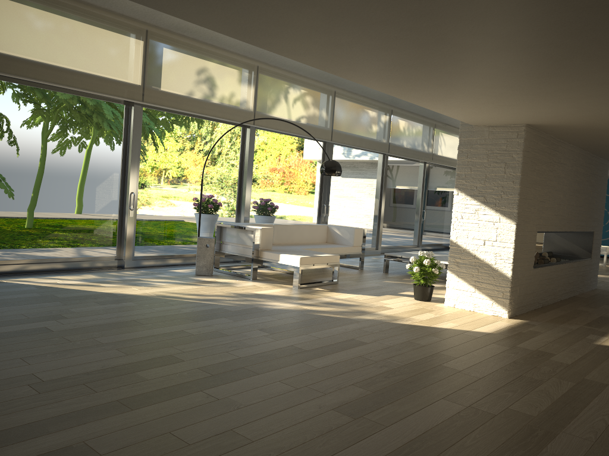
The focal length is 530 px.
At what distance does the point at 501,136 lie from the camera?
17.6ft

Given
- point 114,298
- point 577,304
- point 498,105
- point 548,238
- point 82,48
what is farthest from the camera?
point 548,238

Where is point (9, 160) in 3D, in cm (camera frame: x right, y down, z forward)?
(-316, -66, 565)

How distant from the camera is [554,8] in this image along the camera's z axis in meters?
2.26

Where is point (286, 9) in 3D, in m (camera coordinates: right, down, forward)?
(-0.08, -1.01, 2.51)

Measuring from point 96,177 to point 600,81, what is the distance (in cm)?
536

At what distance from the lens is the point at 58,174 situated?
605cm

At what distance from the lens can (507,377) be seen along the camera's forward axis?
134 inches

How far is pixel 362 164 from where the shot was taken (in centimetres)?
1021

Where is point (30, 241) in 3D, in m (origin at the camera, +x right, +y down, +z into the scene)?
(-3.05, 0.23, 5.88)

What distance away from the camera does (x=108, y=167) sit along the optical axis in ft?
21.3

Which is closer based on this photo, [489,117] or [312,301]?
[489,117]

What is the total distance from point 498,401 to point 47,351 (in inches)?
106

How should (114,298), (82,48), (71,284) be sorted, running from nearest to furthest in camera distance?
(114,298), (71,284), (82,48)

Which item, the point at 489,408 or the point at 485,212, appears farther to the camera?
the point at 485,212

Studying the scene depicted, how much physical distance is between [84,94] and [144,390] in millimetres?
4535

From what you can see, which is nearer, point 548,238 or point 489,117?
point 489,117

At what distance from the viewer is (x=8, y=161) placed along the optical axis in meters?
5.63

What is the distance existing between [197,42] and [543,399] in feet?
19.4

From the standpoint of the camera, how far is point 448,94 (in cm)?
411

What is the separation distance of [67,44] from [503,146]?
4.77 m

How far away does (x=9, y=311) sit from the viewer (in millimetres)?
4153

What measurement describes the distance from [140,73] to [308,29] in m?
4.26
